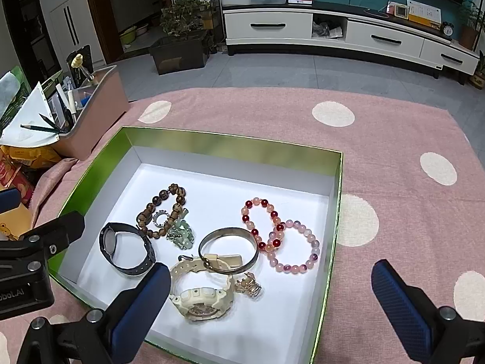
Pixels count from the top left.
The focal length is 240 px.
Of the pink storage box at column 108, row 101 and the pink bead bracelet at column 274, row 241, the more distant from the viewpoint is the pink storage box.
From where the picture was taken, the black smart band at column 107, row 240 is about 22.4 centimeters away.
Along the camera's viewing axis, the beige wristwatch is 17.6 centimeters out.
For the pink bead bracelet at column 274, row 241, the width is 3.3 centimeters.
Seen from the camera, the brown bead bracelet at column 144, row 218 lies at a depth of 26.1 centimeters.
